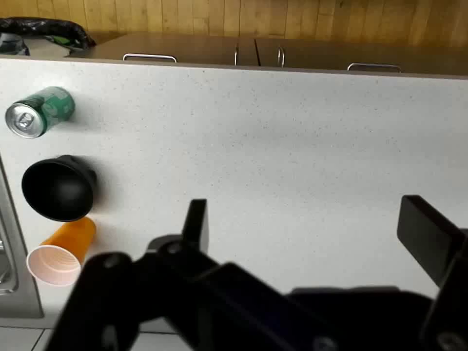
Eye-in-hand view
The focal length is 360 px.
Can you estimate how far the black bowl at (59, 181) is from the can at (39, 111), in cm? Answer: 18.4 centimetres
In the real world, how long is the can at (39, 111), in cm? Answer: 10.8 centimetres
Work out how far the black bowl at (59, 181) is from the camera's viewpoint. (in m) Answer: 0.668 metres
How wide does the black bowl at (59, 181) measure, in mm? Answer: 132 millimetres
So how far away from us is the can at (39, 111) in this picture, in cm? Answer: 52.3 centimetres
